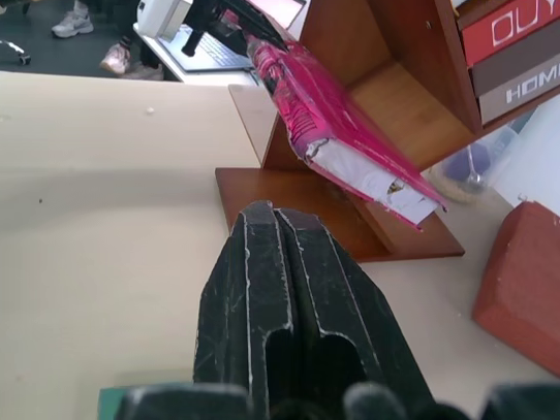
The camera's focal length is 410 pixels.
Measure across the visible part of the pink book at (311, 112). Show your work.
Real size: about 20.0 cm
Endpoints: (249, 43), (414, 225)
Size in pixels = sqrt((414 - 249)^2 + (225 - 43)^2) = 246 px
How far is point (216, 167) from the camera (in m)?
0.537
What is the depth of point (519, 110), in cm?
36.5
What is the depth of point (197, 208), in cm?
48.2
